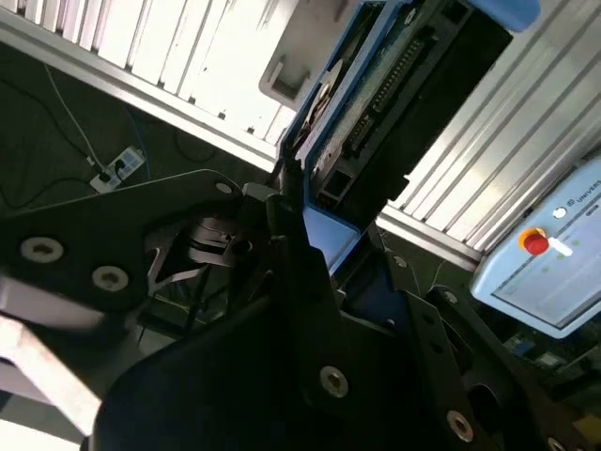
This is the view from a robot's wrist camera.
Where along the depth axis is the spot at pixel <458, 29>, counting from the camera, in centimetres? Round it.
9 centimeters

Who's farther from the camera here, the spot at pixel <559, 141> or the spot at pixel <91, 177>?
The spot at pixel <91, 177>

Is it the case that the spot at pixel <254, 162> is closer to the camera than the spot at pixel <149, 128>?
Yep

